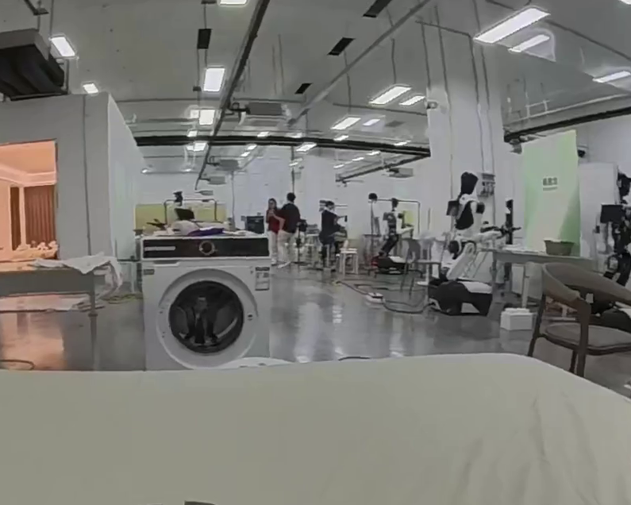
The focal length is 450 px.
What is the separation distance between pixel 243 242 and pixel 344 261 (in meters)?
6.028

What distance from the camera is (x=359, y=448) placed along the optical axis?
2.006 feet

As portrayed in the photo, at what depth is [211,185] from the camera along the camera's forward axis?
787.0cm

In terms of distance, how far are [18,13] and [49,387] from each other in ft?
28.853

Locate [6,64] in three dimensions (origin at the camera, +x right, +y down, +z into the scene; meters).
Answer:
(-3.842, -2.687, 4.699)

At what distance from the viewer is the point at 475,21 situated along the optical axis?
7.225 m

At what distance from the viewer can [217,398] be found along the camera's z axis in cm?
77.4

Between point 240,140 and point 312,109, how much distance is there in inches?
68.91

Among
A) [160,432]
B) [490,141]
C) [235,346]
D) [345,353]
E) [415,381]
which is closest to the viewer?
[160,432]

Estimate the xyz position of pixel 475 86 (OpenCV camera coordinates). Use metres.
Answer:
(2.796, -2.769, 7.221)

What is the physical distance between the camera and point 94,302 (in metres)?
1.946

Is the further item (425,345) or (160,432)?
(425,345)

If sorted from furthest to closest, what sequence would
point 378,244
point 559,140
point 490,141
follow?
point 378,244 → point 490,141 → point 559,140

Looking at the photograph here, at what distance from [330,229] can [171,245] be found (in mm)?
6213

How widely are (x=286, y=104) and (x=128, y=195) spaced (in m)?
3.597

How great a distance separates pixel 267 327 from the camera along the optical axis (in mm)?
2098

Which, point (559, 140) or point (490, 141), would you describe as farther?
point (490, 141)

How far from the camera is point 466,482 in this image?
52.3 cm

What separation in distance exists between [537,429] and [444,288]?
14.337ft

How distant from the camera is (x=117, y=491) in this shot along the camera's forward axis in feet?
1.428

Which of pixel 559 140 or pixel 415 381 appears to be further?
pixel 559 140

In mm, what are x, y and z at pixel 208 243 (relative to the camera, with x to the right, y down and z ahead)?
(-477, -44, 1990)

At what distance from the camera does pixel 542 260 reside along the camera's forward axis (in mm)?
4673
